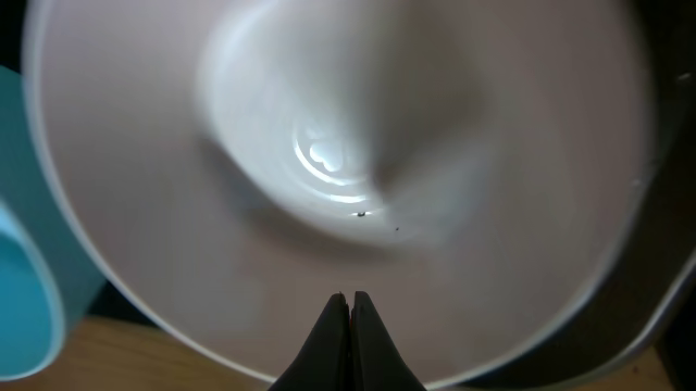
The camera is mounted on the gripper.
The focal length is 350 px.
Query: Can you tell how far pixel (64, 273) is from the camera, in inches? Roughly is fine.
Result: 4 inches.
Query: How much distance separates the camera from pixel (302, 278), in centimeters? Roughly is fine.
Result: 12 centimeters.
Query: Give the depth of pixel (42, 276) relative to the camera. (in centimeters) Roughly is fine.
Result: 10 centimeters.
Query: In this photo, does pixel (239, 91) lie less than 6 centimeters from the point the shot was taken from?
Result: No.
